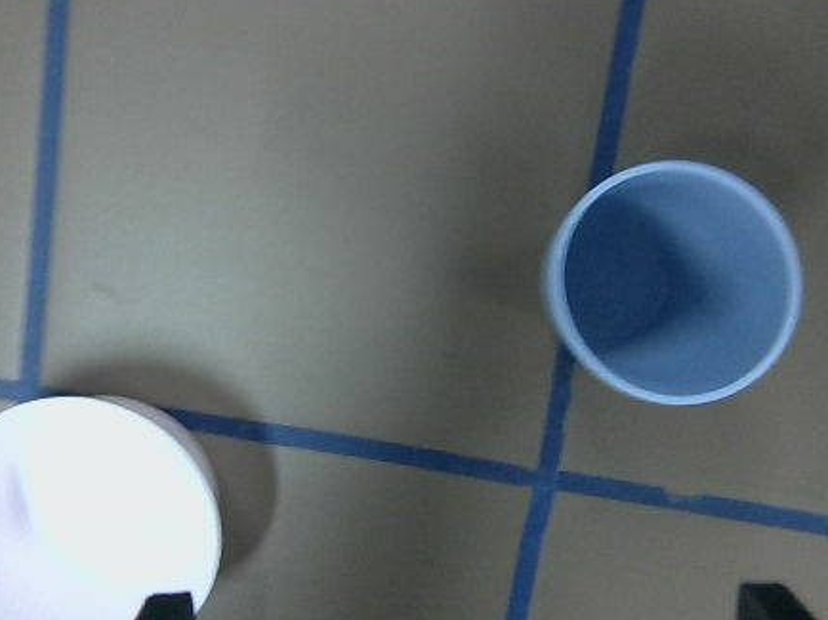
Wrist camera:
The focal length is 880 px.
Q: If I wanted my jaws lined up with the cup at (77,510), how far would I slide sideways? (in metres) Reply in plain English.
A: The lateral offset of the cup at (77,510) from the gripper fingertips is 0.167 metres left.
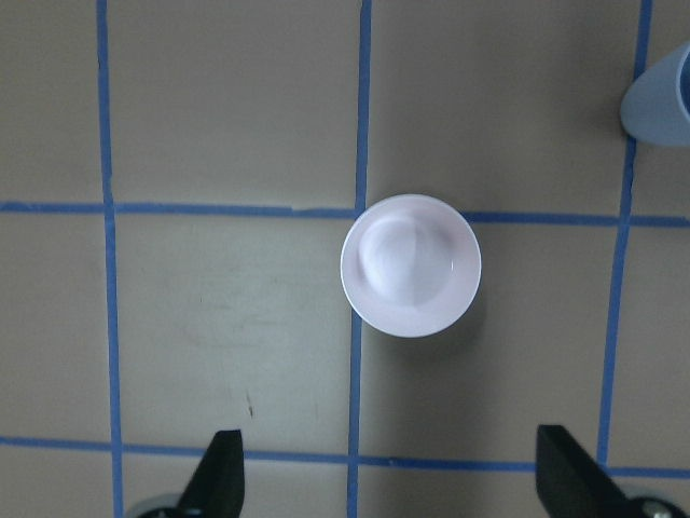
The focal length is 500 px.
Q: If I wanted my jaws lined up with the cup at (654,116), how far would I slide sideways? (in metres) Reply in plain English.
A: The lateral offset of the cup at (654,116) from the gripper fingertips is 0.232 metres right.
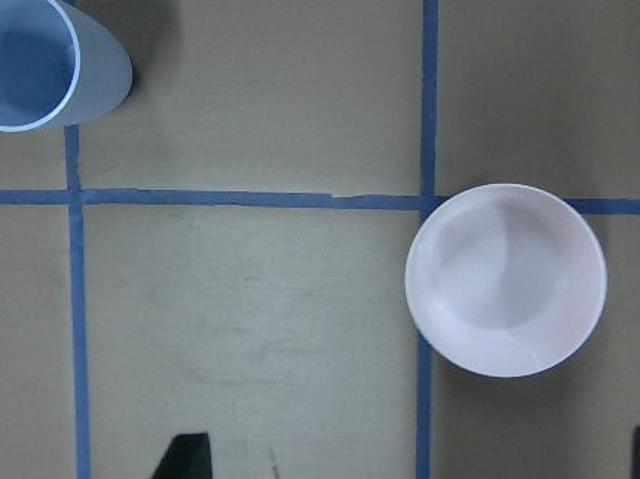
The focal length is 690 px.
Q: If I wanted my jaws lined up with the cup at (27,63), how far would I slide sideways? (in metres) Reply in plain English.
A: The lateral offset of the cup at (27,63) from the gripper fingertips is 0.228 metres left.
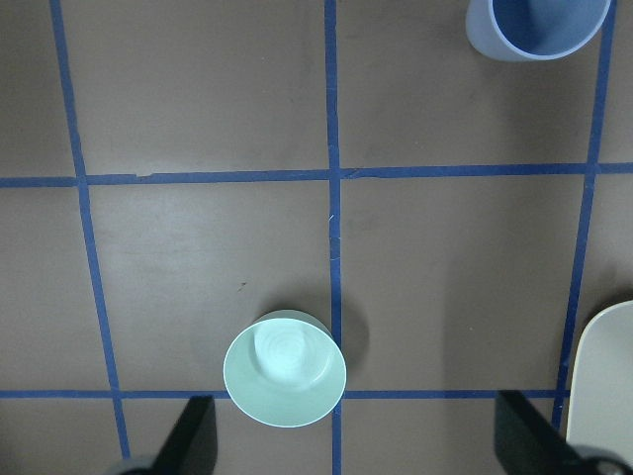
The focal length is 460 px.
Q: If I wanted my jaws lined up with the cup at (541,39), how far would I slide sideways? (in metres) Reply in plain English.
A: The lateral offset of the cup at (541,39) from the gripper fingertips is 0.166 metres right.
